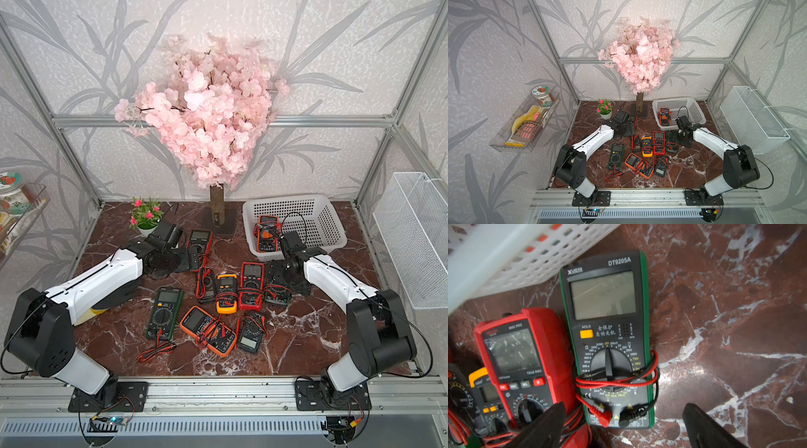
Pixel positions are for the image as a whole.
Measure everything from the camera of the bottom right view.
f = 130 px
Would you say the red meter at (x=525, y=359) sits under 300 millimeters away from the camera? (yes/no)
Yes
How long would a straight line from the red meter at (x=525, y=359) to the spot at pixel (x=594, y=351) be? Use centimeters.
Roughly 7.0 centimeters in a straight line.
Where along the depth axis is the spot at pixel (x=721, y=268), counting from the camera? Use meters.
It's roughly 0.120 meters from the lens.
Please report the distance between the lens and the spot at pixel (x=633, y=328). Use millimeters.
Looks like 122 millimeters.
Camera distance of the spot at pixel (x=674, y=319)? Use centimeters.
I'd say 13.9 centimeters.
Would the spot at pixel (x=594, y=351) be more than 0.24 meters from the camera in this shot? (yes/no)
No
